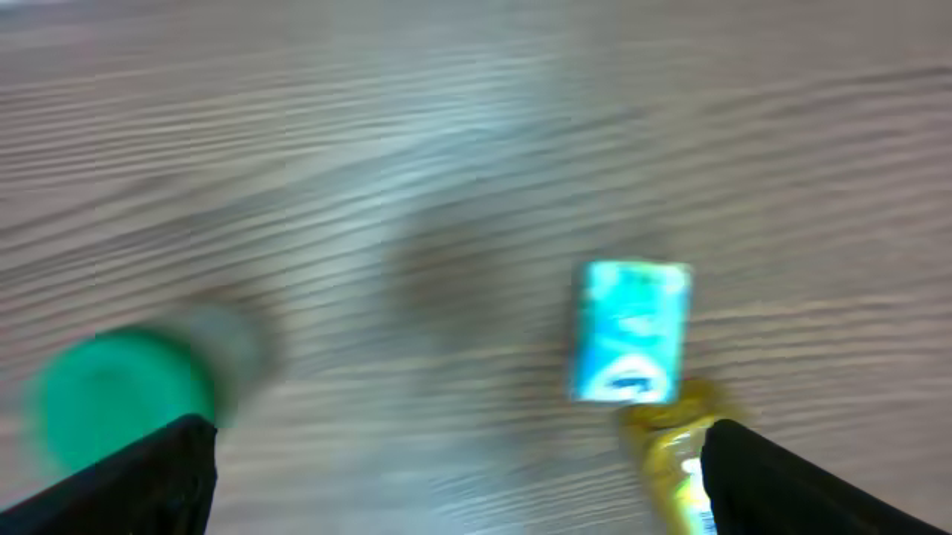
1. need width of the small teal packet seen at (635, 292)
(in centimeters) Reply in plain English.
In reality, the small teal packet seen at (635, 292) is 5.1 centimeters wide.
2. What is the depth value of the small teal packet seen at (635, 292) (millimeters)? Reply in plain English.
In camera coordinates, the small teal packet seen at (635, 292) has a depth of 241 millimeters.
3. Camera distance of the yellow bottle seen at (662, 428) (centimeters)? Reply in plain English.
The yellow bottle seen at (662, 428) appears at a camera distance of 25.5 centimeters.
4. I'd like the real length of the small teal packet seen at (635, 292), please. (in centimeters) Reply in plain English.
The real-world length of the small teal packet seen at (635, 292) comes to approximately 7.3 centimeters.
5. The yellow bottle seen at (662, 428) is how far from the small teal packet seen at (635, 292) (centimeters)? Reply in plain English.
Straight-line distance, the small teal packet seen at (635, 292) to the yellow bottle seen at (662, 428): 7.7 centimeters.
